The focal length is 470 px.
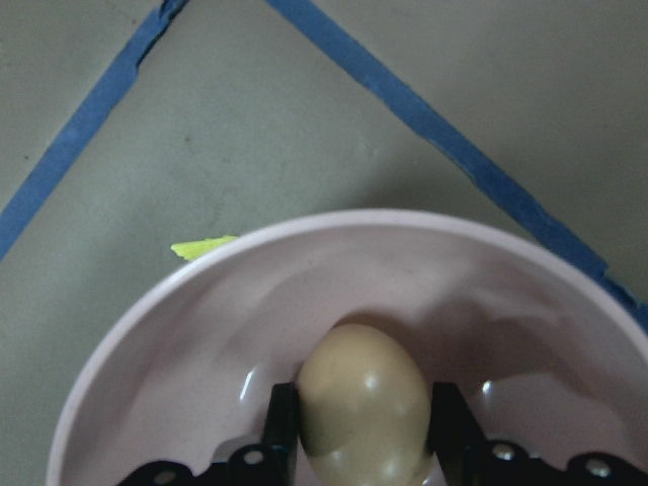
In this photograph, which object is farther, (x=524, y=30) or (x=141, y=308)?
(x=524, y=30)

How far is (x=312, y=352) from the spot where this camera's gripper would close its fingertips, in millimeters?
27

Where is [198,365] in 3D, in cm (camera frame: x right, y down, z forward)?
(-4.2, 3.9, 15.3)

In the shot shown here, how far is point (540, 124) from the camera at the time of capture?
0.16 metres

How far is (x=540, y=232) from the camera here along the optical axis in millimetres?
166

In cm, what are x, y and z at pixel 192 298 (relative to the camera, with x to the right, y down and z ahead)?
(-3.5, 1.4, 12.4)

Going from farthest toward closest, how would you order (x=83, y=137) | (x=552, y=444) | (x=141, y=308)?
(x=83, y=137) > (x=552, y=444) > (x=141, y=308)

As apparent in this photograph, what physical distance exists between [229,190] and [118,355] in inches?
2.94

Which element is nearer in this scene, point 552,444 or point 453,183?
point 552,444

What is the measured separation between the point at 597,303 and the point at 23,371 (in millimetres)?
190

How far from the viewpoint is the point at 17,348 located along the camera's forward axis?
174mm

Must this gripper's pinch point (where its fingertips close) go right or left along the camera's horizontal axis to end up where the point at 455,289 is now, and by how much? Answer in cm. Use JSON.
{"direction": "right", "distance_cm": 2.9}

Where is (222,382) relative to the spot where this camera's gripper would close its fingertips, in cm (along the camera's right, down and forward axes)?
(-4.8, -1.1, 0.0)

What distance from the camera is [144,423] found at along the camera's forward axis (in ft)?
0.46

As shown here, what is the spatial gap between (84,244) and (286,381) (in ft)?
0.29

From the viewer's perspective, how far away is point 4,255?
0.555ft

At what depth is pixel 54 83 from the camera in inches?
6.33

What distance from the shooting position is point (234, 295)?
5.75 inches

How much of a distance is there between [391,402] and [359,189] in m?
0.07

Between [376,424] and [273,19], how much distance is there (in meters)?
0.14

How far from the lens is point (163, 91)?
16.1 cm

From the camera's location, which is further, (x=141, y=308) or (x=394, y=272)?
(x=394, y=272)

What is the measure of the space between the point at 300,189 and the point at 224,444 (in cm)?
8.5

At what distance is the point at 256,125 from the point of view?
0.16 m

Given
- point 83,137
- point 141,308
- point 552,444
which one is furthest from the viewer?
point 83,137

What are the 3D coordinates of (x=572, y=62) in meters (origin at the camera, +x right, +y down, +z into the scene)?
(0.083, -0.062, 0.158)
